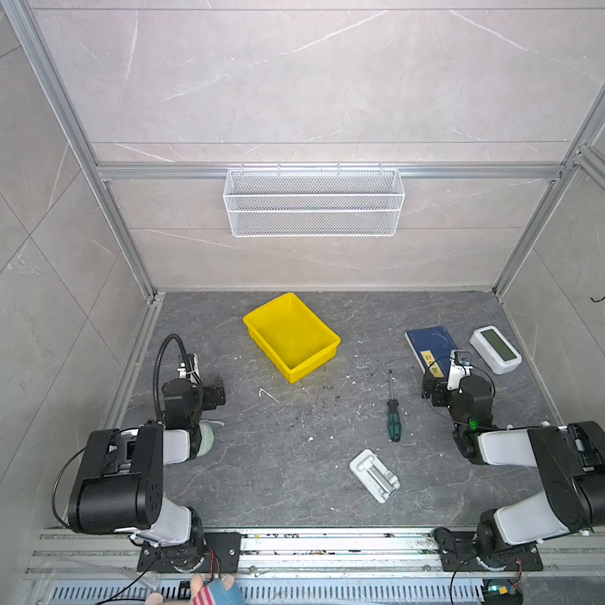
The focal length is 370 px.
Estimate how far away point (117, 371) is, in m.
1.09
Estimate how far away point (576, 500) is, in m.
0.44
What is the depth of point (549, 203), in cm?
100.1
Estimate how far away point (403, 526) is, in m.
0.79
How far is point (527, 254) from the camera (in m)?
1.14
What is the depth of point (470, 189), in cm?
100.2
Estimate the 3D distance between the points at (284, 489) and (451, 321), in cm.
71.1
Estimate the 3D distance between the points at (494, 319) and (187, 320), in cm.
97.3
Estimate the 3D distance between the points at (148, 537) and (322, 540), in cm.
38.7
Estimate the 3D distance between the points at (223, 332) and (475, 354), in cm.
75.3
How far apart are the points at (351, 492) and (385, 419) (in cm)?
20.2
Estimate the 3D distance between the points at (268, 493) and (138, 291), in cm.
79.2
